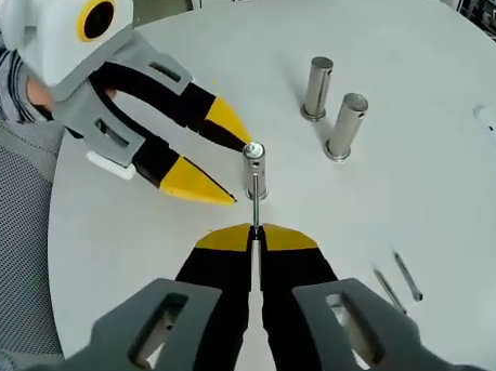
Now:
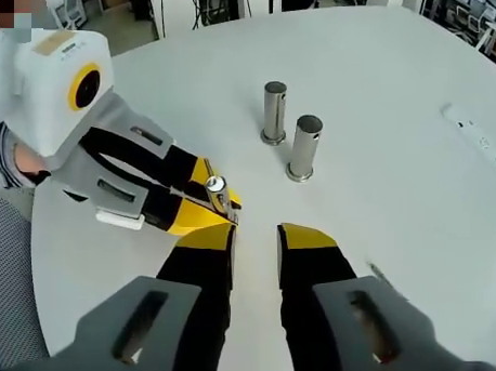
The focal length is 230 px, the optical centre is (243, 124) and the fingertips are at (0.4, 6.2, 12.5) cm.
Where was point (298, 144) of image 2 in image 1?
[341, 121]
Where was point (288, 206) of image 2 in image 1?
[323, 184]
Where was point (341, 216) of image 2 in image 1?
[373, 202]
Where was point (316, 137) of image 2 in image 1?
[361, 117]
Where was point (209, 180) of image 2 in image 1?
[248, 145]
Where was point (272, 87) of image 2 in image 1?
[319, 61]
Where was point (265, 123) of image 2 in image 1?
[307, 99]
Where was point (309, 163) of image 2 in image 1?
[348, 144]
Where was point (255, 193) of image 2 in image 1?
[291, 167]
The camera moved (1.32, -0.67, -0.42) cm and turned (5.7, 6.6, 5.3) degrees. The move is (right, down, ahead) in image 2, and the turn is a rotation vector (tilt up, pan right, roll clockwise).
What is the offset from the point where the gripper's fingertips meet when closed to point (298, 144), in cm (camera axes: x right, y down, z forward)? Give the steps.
Match in image 1: (341, 121)
Lens distortion: too large to triangulate
Depth ≈ 17.4 cm
Right of the camera ≈ 4.3 cm
Down from the camera ≈ 1.6 cm
Offset = (right, down, depth) - fingertips = (4.3, 1.6, 17.4) - (0.4, 6.2, 12.5) = (3.9, -4.6, 4.9) cm
Between the fingers? no
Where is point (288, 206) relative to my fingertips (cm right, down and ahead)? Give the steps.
Match in image 1: (323, 184)
Lens distortion: too large to triangulate
Depth ≈ 18.7 cm
Right of the camera ≈ 3.9 cm
Down from the camera ≈ 7.1 cm
Offset = (right, down, depth) - fingertips = (3.9, 7.1, 18.7) - (0.4, 6.2, 12.5) = (3.5, 0.9, 6.2) cm
Between the fingers? no
